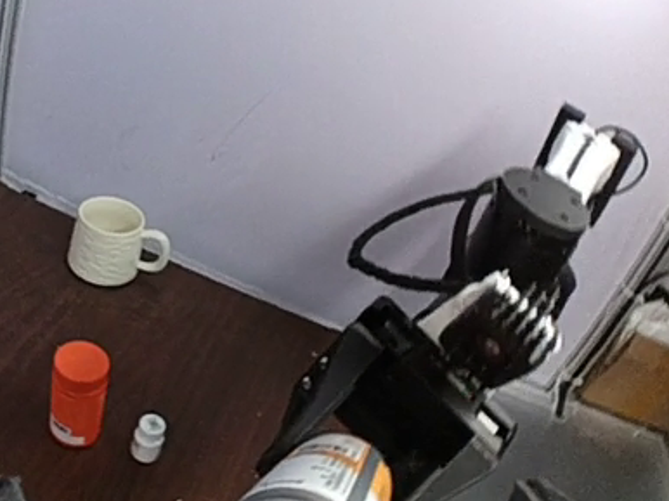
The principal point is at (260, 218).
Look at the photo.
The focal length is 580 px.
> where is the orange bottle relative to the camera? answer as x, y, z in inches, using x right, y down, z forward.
(-6.4, 5.2, 19.8)
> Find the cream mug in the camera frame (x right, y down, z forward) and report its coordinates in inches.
(-8.4, 0.7, 31.3)
